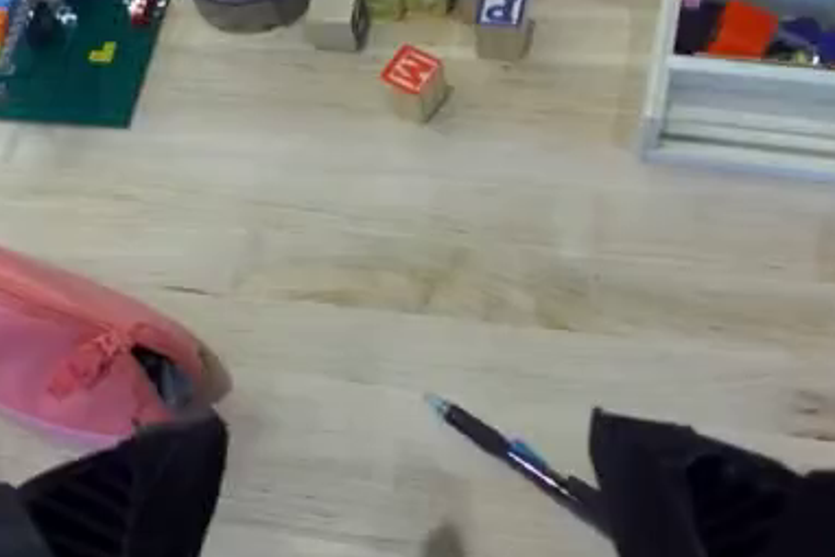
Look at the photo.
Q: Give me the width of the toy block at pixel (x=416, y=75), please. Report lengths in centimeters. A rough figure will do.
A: 4 cm
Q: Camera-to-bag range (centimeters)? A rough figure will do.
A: 41 cm
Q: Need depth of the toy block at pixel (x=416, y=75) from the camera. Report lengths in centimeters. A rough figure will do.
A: 48 cm
